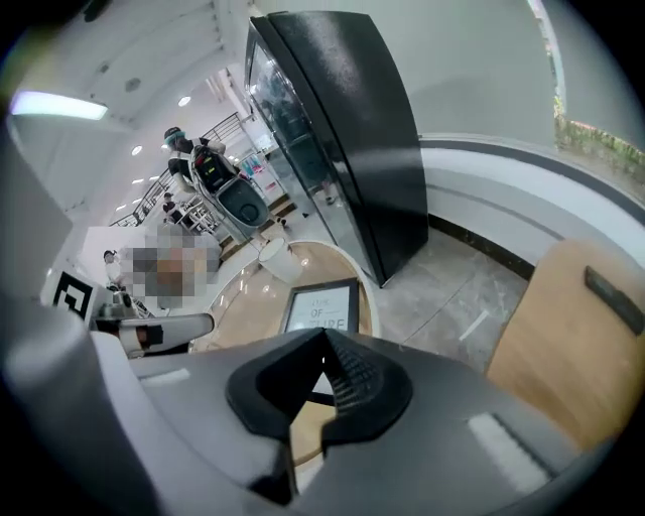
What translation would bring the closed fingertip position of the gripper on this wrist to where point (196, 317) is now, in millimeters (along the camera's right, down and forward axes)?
(-126, 16, 15)

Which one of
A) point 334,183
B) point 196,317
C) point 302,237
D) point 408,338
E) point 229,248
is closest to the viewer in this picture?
point 196,317

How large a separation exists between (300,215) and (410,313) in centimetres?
166.4

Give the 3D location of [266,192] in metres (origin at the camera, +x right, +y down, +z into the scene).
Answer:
(-0.965, -0.971, 2.337)

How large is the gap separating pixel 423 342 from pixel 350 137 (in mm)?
737

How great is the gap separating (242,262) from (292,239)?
825mm

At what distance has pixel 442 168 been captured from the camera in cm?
52.4

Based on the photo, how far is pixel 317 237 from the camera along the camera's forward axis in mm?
1373

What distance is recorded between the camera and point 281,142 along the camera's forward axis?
52.7 centimetres

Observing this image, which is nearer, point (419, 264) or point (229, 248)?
point (419, 264)

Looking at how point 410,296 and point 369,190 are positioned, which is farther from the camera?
point 410,296

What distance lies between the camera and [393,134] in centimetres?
38.7

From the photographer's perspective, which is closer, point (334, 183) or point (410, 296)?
point (334, 183)

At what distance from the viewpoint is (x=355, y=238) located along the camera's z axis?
1.880ft

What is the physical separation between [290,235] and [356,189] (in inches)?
52.54

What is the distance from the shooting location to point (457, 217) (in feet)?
2.00

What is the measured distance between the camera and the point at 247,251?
198.8 cm

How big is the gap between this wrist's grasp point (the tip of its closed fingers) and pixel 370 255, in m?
0.51

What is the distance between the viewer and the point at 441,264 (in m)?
0.64

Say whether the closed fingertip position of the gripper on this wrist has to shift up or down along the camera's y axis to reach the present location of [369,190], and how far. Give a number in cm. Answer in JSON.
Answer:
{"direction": "up", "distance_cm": 23.9}

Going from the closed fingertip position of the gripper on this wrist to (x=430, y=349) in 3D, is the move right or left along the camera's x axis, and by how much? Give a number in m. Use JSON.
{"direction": "right", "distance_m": 0.408}

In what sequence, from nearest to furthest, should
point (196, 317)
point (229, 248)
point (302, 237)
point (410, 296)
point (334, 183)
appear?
1. point (196, 317)
2. point (334, 183)
3. point (410, 296)
4. point (302, 237)
5. point (229, 248)

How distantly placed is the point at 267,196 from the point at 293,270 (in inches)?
94.75

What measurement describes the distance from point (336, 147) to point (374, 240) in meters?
0.34

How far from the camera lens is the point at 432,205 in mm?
713

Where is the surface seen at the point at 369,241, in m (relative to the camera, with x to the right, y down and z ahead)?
(0.162, -0.037, 0.537)

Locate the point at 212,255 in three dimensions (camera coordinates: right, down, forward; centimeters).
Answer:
(-175.2, 6.4, 204.5)
